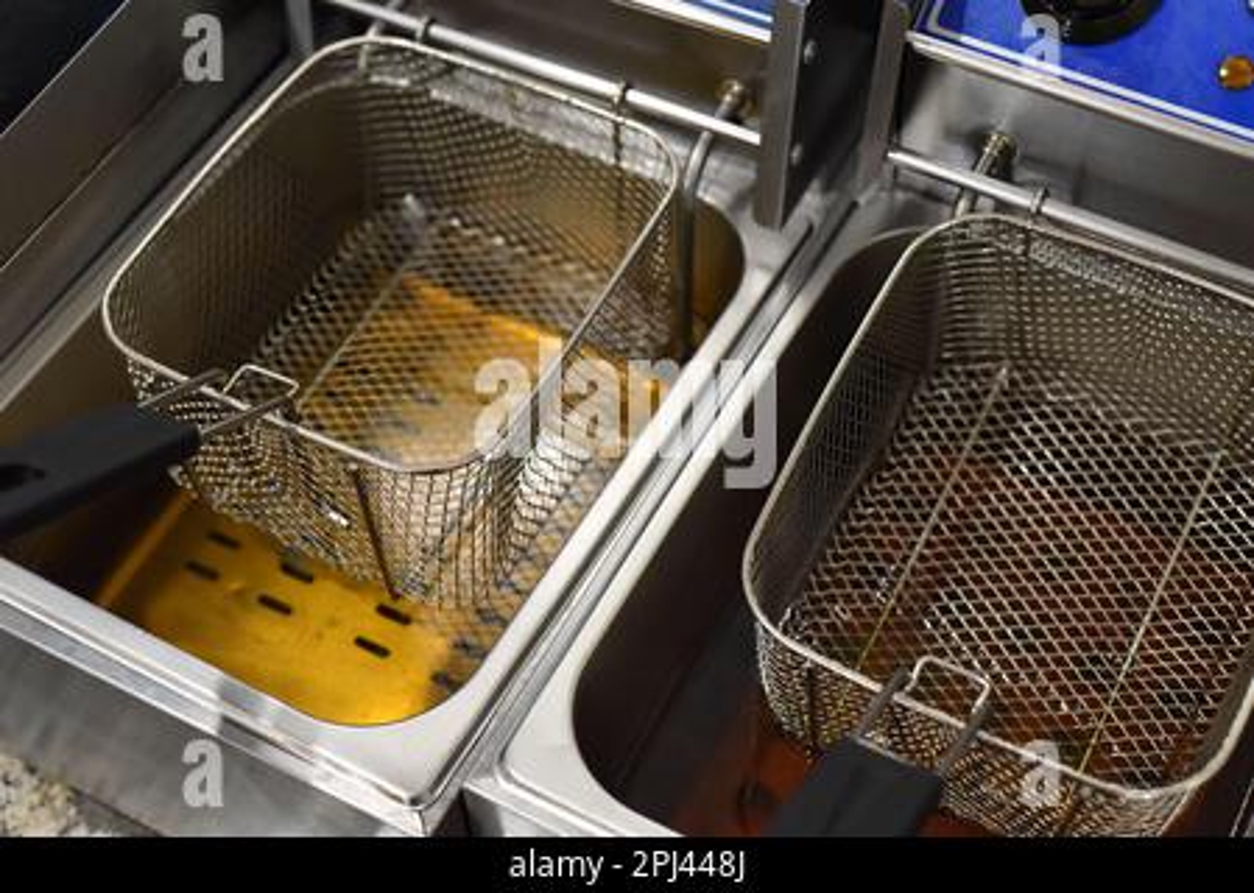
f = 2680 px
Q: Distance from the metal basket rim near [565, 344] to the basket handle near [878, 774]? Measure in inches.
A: 9.6 inches
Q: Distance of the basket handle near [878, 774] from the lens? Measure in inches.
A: 35.7 inches
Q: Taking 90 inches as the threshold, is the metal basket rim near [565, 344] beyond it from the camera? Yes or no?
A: No
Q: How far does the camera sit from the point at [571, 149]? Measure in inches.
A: 45.1 inches
